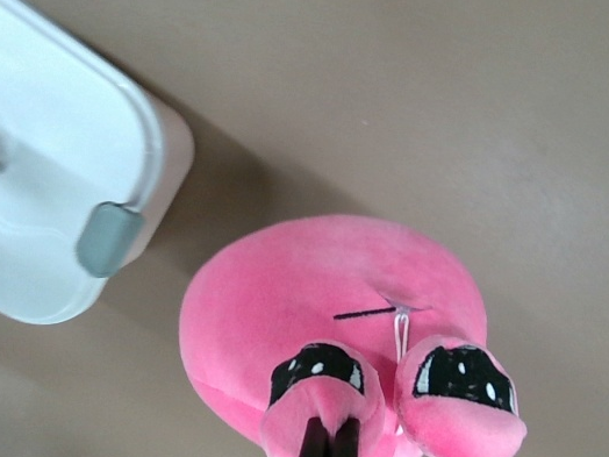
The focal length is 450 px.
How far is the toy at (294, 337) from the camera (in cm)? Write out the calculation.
True size ~ 14.4 cm
Edges: (180, 331), (486, 349)
Size in the image = sqrt((486 - 180)**2 + (349 - 331)**2) = 307 px
Depth = focal length * true size / size in the image = 450 * 14.4 / 307 = 21.1 cm
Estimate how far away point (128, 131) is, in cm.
34.1
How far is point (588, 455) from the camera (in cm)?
57.2
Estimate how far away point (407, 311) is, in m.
0.210
